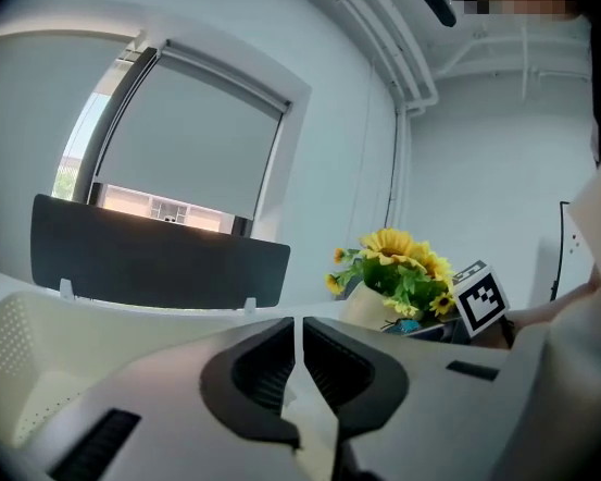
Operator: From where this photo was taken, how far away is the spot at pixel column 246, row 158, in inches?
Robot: 27.6 inches.
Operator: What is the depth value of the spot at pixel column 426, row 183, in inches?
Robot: 52.4 inches.
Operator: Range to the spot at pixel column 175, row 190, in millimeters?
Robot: 537 millimeters.
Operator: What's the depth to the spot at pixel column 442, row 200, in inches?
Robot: 48.1 inches.
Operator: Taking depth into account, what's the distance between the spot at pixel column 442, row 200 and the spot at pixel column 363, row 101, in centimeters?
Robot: 110.4 centimeters.
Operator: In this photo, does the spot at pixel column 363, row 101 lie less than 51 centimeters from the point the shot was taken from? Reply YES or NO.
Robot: NO.
